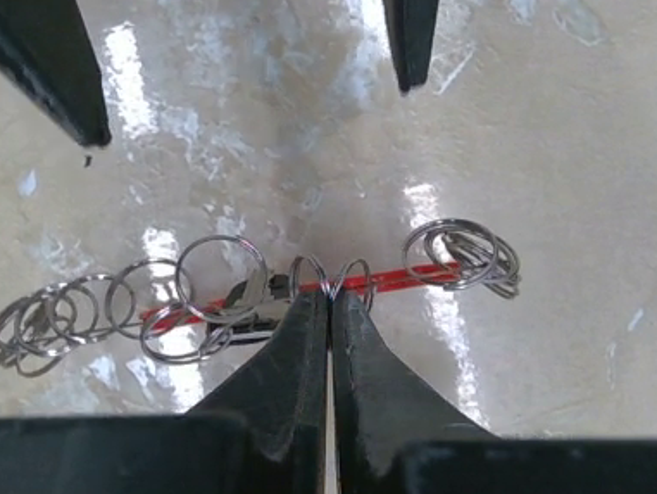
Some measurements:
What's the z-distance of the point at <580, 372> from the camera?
About 0.253 m.
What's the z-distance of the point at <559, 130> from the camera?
About 0.254 m.
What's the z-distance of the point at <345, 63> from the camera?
About 0.258 m.
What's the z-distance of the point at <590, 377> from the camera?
About 0.253 m.
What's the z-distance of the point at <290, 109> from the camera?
About 0.258 m.
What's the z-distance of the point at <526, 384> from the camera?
About 0.254 m.
